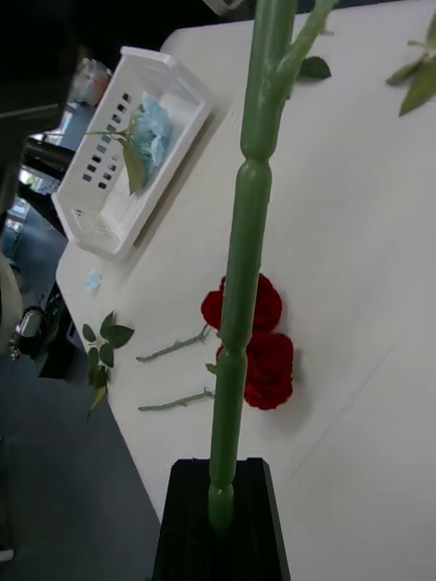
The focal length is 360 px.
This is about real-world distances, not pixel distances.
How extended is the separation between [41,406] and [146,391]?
2555mm

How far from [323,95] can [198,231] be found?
0.27 meters

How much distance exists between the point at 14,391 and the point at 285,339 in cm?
348.4

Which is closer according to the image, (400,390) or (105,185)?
(400,390)

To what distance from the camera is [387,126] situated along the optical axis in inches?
15.61

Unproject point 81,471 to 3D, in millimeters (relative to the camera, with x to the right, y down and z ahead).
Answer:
(-778, 1060, 2084)

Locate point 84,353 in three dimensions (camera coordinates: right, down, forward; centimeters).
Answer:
(-87.5, 42.1, 242.7)

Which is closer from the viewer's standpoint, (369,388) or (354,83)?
(369,388)

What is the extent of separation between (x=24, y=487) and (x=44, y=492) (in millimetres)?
355

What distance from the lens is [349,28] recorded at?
47.3 centimetres

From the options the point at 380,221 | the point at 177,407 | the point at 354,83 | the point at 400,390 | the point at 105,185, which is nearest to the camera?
the point at 400,390

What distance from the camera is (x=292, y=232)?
453mm

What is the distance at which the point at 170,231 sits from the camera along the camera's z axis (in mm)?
656

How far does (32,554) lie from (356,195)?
113.11 inches

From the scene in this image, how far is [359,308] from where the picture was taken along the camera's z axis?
36.6 cm

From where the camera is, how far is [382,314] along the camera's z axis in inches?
13.67

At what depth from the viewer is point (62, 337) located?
241.9 cm

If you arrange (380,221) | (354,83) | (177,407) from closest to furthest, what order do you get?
1. (380,221)
2. (354,83)
3. (177,407)

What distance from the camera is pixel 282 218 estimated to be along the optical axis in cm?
47.3

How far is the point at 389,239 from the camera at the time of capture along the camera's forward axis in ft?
1.19

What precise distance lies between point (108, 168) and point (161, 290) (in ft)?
1.30

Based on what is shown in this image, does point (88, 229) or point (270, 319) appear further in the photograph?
point (88, 229)

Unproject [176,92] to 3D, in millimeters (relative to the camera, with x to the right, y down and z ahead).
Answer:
(-74, -404, 717)
